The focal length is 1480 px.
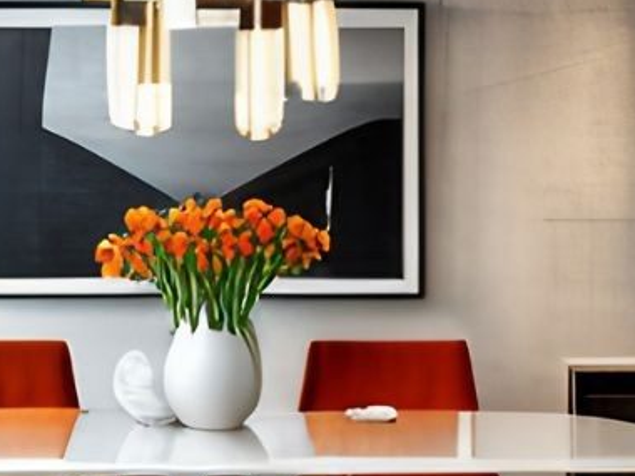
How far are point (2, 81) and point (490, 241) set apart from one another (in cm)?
179

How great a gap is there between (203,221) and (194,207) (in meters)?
0.04

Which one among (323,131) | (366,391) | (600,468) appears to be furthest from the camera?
(323,131)

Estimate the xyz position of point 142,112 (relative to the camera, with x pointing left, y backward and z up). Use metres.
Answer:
(0.40, -3.38, 0.29)

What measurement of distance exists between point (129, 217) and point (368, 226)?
6.67ft

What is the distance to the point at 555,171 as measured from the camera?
5.26 metres

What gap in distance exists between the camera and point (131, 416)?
11.6ft

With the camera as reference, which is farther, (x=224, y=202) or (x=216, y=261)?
(x=224, y=202)

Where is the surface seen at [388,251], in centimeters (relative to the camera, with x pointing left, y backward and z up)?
(-24, -514, -5)

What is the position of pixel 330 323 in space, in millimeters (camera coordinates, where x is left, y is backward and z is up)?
(-43, -5163, -297)

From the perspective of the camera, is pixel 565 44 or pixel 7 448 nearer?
pixel 7 448

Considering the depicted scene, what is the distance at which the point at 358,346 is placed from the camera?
4.35m

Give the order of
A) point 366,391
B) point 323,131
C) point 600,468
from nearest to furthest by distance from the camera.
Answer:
point 600,468
point 366,391
point 323,131

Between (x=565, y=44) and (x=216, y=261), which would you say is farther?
(x=565, y=44)

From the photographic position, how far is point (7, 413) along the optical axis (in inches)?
146

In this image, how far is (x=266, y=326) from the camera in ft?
16.8

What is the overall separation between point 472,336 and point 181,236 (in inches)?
87.5

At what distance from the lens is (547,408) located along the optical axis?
5.20 metres

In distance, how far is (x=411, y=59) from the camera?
5.17 meters

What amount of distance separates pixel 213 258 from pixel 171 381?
30cm

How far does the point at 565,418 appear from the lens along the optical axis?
11.8ft

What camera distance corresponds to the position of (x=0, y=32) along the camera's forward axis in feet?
16.6

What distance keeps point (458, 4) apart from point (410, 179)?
2.10ft
